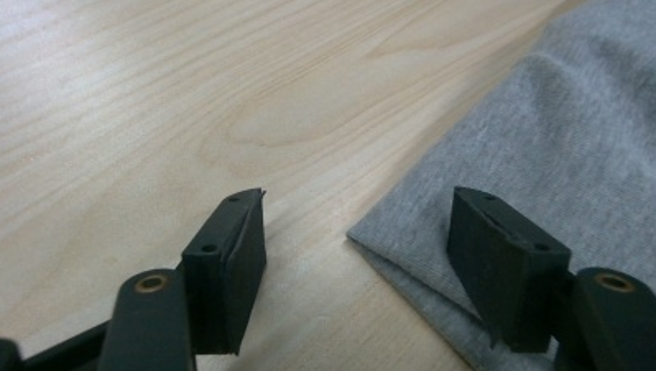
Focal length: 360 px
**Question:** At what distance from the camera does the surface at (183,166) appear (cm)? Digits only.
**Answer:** 12.7

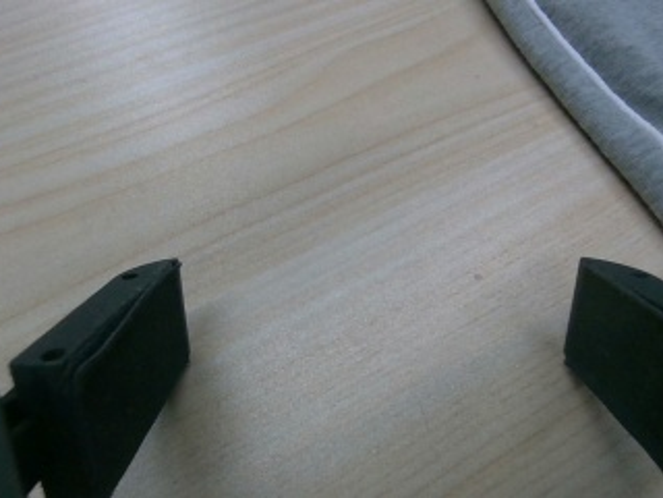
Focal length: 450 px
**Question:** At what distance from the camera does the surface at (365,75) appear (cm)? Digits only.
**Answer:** 14.8

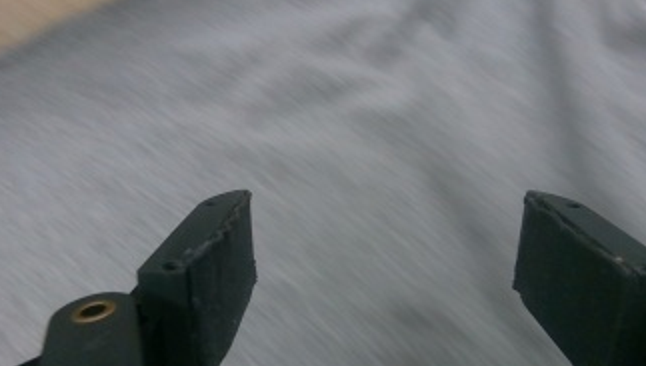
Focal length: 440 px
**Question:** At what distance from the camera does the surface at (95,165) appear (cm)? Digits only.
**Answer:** 20.8

